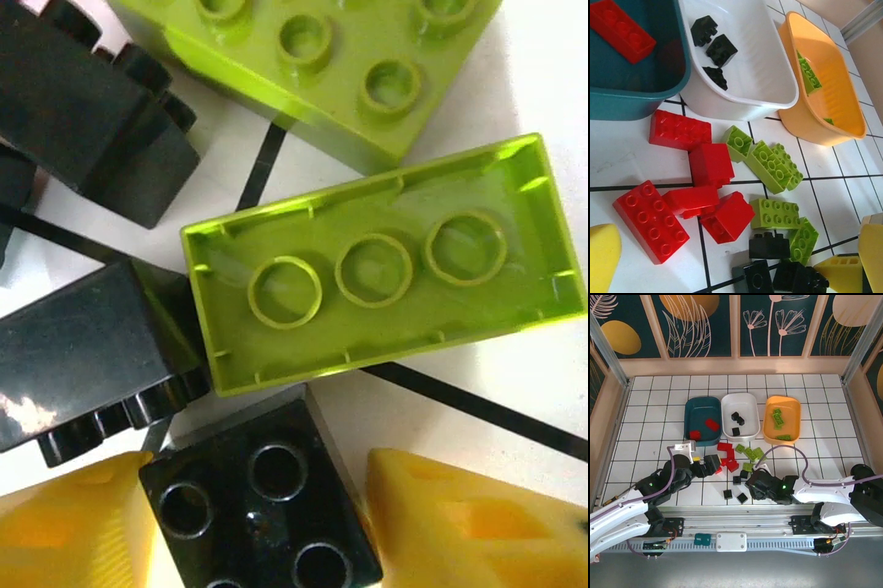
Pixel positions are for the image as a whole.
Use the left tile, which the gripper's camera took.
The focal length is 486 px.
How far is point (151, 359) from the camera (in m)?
0.070
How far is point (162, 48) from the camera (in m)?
0.097
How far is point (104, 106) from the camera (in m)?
0.072
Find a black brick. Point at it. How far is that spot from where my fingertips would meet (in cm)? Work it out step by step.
Where the fingertips would meet: pixel (260, 477), depth ≈ 9.3 cm
Black brick: pixel (268, 516), depth ≈ 7.5 cm
Ahead = object depth - fingertip depth = 7.5 - 9.3 = -1.8 cm
Right of the fingertips ≈ 0.1 cm
Down from the fingertips ≈ 0.0 cm
Distance = √(ahead² + right² + down²) = √((-1.8)² + 0.1² + 0.0²) = 1.8 cm
